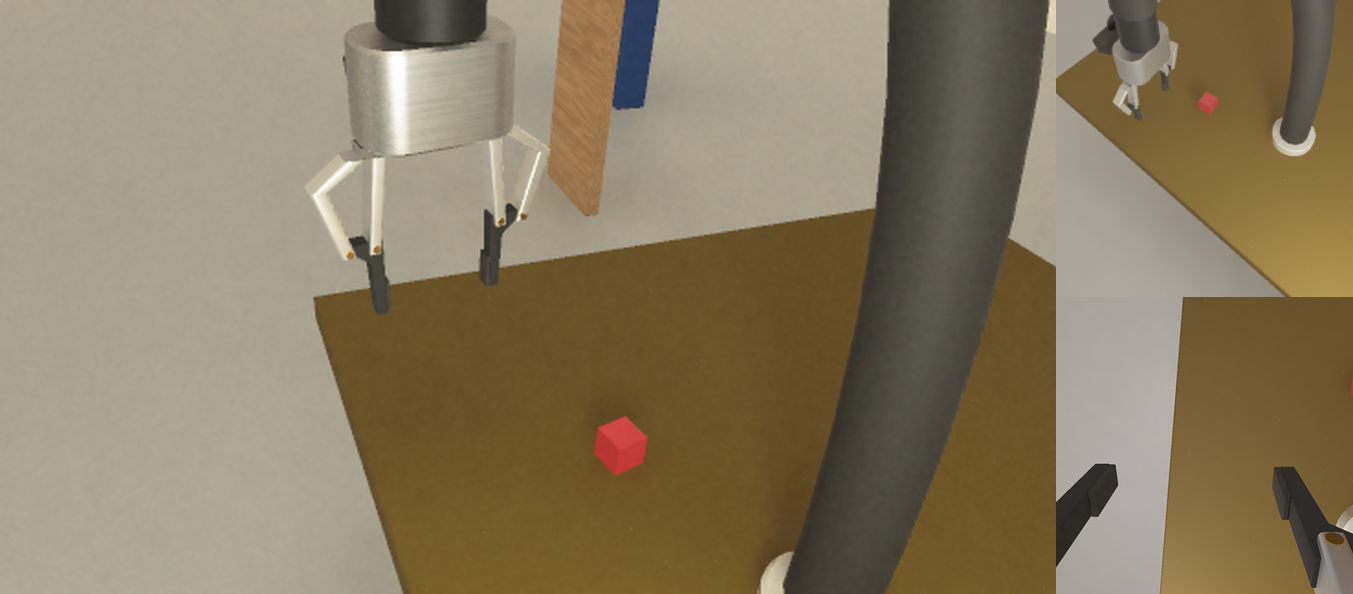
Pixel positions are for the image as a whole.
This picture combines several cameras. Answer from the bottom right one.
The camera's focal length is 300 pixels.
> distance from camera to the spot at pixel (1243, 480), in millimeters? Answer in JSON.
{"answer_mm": 360}
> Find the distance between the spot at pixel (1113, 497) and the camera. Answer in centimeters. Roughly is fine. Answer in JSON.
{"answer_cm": 134}
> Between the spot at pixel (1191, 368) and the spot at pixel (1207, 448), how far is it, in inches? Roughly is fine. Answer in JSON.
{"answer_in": 4}
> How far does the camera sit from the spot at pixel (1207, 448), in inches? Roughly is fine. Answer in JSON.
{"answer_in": 14}
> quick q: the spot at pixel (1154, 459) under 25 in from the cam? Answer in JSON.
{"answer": false}
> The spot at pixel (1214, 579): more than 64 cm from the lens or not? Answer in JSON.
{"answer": false}
